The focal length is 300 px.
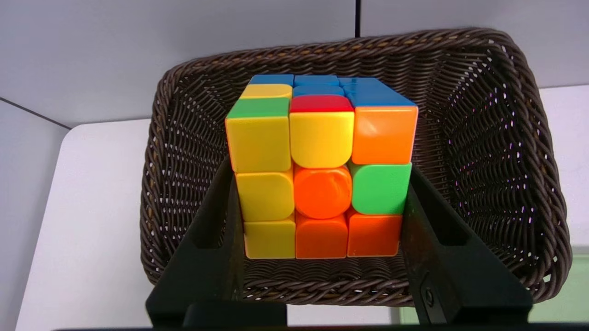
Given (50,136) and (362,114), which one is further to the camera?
(50,136)

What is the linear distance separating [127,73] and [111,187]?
0.509 feet

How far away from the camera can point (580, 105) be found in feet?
0.996

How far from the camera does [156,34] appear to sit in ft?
0.817

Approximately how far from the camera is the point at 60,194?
1.269 feet

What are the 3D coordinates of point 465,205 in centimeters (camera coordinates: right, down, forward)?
(15.8, 3.5, 27.1)

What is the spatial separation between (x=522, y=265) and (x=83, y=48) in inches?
15.38

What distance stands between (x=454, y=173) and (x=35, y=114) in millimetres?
505

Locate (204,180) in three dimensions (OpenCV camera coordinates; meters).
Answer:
(-0.091, 0.013, 0.301)

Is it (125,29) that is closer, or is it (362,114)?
(362,114)

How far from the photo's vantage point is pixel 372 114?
9.7 centimetres

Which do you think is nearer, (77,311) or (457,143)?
(457,143)

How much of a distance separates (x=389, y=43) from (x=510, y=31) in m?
0.096

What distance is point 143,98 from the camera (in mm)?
349

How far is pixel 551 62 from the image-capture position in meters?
0.271

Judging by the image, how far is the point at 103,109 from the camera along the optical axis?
37.4cm

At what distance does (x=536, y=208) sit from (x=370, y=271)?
11.9cm

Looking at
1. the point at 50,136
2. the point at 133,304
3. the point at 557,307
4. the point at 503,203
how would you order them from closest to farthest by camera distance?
the point at 503,203 < the point at 557,307 < the point at 133,304 < the point at 50,136

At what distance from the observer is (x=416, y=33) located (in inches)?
9.44

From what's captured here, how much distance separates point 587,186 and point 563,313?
0.396 ft

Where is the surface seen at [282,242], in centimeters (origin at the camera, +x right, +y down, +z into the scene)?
(-0.5, 3.1, 12.1)

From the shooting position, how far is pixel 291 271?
0.230 m

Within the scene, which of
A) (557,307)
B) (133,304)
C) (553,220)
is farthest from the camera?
(133,304)
